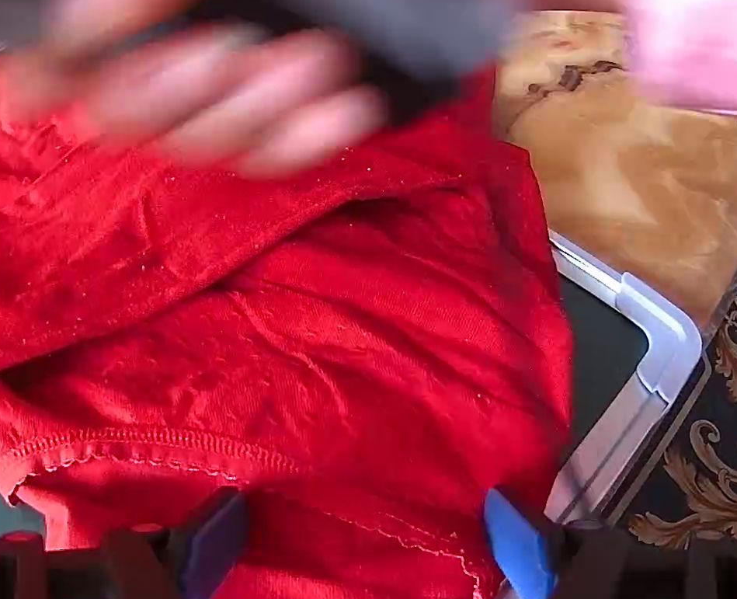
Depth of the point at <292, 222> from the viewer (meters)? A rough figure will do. ~0.20 m.
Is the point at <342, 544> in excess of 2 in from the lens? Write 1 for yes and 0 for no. 1
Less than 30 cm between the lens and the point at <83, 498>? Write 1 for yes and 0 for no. 1
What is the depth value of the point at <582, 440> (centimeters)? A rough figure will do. ~18 cm.
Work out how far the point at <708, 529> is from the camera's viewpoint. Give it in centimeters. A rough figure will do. ~63 cm.
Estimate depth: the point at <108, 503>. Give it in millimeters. ~139 mm.
